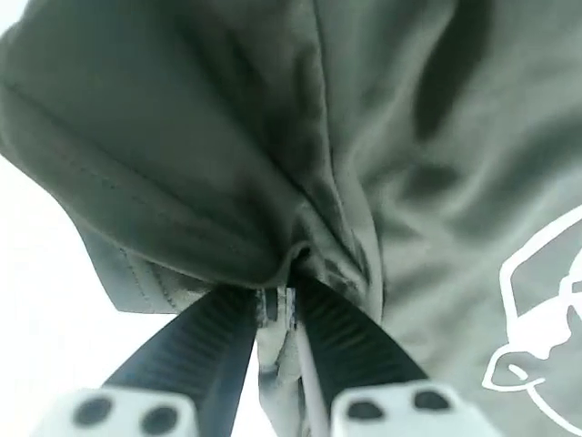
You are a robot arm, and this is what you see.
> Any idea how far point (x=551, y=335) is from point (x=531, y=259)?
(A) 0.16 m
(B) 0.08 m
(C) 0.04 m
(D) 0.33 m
C
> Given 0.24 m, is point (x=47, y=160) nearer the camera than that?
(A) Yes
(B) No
A
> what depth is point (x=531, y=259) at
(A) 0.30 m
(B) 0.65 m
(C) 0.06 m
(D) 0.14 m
D
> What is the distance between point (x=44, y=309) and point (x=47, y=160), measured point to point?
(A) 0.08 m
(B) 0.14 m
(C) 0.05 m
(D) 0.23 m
A
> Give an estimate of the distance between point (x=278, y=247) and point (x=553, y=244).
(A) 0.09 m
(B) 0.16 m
A
